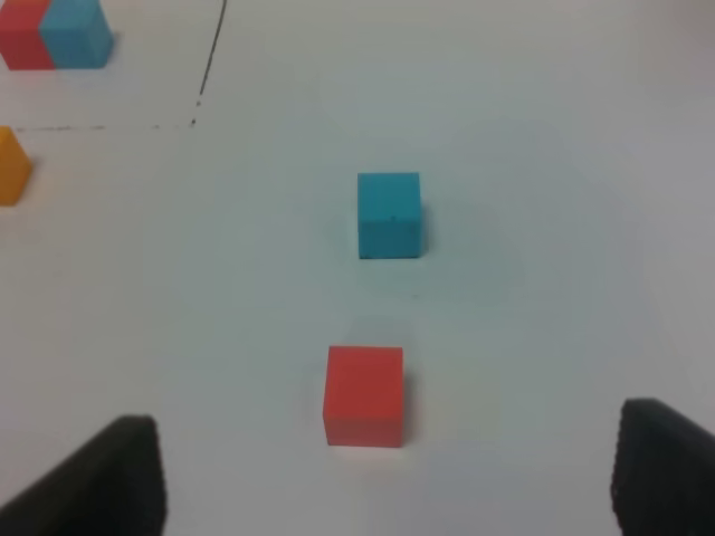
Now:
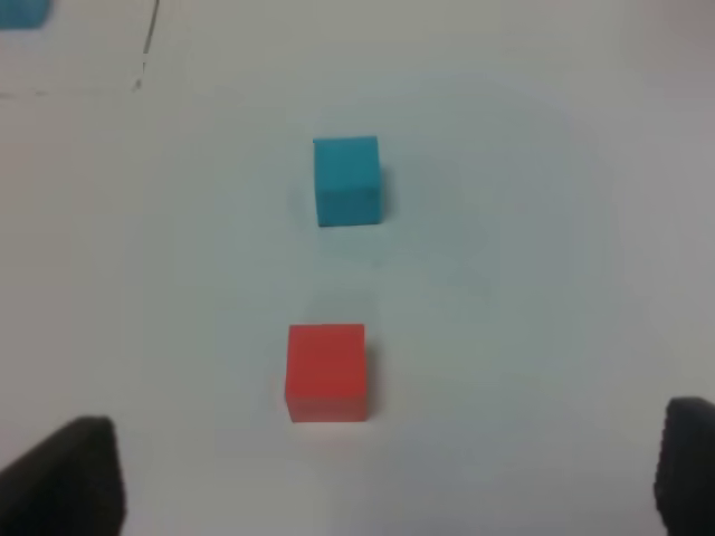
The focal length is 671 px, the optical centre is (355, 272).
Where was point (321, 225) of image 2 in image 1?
[362, 256]
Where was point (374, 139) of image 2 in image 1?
[416, 174]
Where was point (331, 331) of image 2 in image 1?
[371, 353]
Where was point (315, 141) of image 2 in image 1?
[359, 174]
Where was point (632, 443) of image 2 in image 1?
hidden
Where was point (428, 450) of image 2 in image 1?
[463, 479]
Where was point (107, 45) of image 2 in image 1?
[165, 86]
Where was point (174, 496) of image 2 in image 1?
[210, 511]
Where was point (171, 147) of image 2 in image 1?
[221, 180]
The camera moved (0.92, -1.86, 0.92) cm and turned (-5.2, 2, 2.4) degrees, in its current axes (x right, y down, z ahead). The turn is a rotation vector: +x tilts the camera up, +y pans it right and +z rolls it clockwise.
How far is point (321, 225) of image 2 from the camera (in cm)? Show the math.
Same point in image 1: (362, 256)
Lens distortion: small
With the camera's turn undone = (362, 256) rotated by (5.2, -2, -2.4) degrees = (337, 195)
Shift in y = 195 - 225 = -30 px
Pixels from centre = 195 - 272 = -77 px
Depth = (focal length * move down - pixels from centre * move ahead) / shift = (671 * (-1.86) - (-77) * 0.92) / (-30) = (-1248.06 - (-70.84)) / (-30) = -1177.22 / (-30) = 39.2 cm
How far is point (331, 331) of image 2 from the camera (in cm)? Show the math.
Same point in image 1: (371, 353)
Lens distortion: small
With the camera's turn undone = (371, 353) rotated by (5.2, -2, -2.4) degrees = (350, 291)
Shift in y = 291 - 331 = -40 px
Pixels from centre = 291 - 272 = 19 px
Depth = (focal length * move down - pixels from centre * move ahead) / shift = (671 * (-1.86) - 19 * 0.92) / (-40) = (-1248.06 - 17.48) / (-40) = -1265.54 / (-40) = 31.6 cm
